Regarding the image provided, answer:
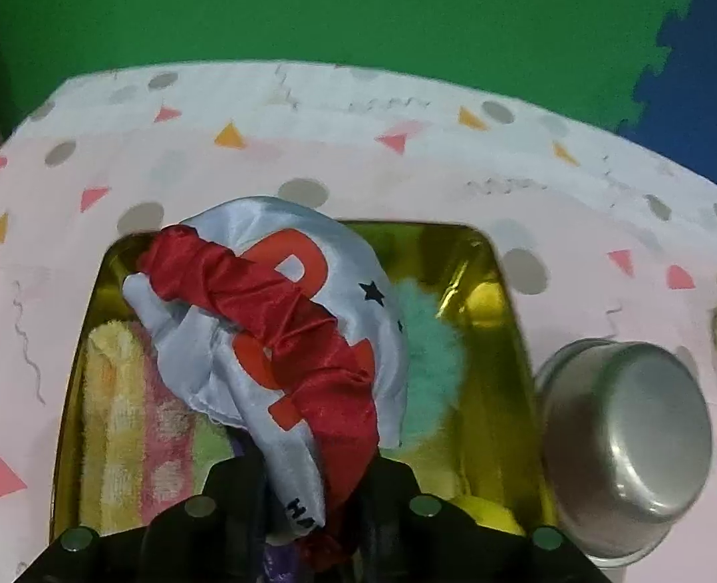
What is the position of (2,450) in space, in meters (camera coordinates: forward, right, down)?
(0.138, -0.180, 0.079)

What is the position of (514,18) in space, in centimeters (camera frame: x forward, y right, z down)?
(29.3, 14.9, -24.8)

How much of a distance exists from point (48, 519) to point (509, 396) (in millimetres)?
215

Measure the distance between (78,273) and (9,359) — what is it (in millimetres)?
67

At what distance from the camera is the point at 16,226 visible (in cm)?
21.9

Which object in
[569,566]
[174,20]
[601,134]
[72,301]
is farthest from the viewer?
[601,134]

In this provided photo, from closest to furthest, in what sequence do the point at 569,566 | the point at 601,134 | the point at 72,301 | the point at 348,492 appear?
the point at 569,566, the point at 348,492, the point at 72,301, the point at 601,134

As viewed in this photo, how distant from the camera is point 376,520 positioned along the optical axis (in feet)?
0.252

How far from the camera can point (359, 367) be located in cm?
10.4

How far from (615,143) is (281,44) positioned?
1.129ft

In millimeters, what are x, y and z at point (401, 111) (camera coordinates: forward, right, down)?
(314, 38, -148)

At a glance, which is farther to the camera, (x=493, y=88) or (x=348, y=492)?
(x=493, y=88)

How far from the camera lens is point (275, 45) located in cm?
34.1

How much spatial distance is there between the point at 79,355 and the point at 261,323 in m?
0.087

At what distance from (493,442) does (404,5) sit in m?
0.348

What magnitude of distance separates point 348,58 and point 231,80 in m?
0.113

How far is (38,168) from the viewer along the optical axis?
25.5cm

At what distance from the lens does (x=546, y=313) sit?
0.725 feet

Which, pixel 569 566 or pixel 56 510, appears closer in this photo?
pixel 569 566

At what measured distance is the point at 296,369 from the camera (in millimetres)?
99

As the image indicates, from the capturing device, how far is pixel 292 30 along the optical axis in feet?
1.079

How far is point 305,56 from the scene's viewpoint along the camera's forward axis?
350 mm

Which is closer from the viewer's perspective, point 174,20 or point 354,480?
point 354,480
